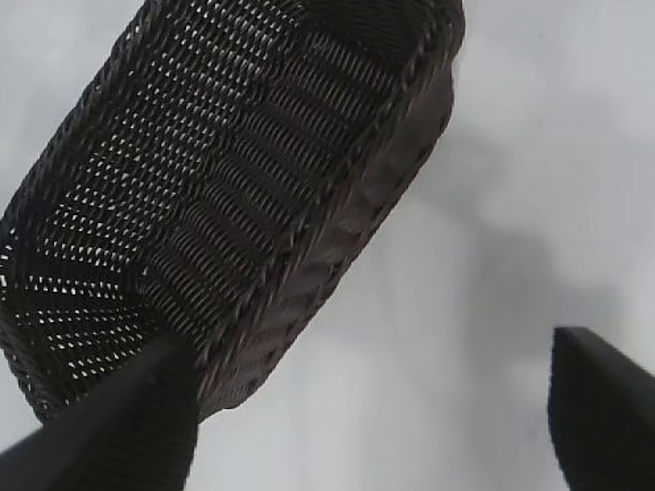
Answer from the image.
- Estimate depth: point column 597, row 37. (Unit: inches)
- 13.0 inches
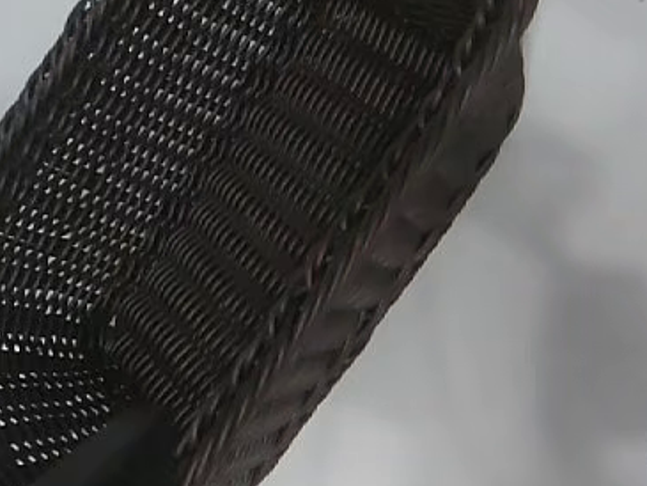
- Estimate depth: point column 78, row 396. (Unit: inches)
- 15.7 inches
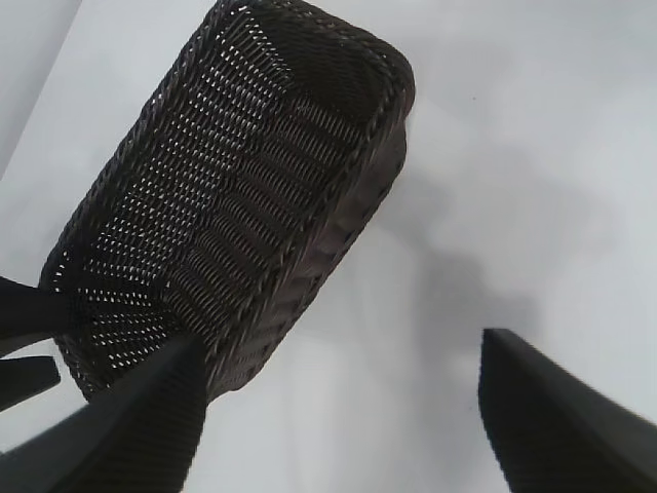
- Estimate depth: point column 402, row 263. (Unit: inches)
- 13.7 inches
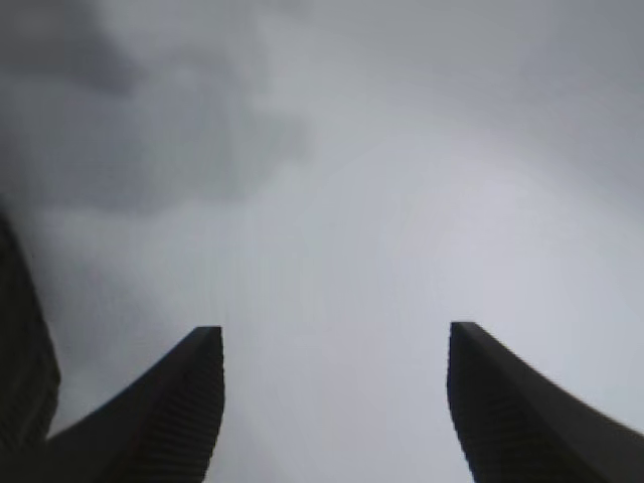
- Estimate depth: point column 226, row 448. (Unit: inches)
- 11.6 inches
